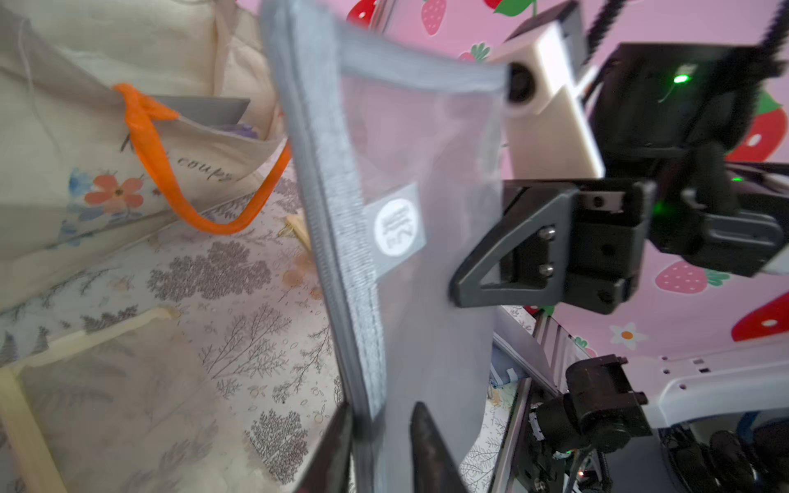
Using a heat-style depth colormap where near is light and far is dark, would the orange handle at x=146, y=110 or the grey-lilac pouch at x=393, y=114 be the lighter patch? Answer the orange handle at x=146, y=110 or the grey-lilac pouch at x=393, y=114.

the grey-lilac pouch

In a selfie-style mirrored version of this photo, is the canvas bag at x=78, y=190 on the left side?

no

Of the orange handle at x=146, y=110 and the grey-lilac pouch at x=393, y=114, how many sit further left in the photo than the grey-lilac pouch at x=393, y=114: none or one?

one

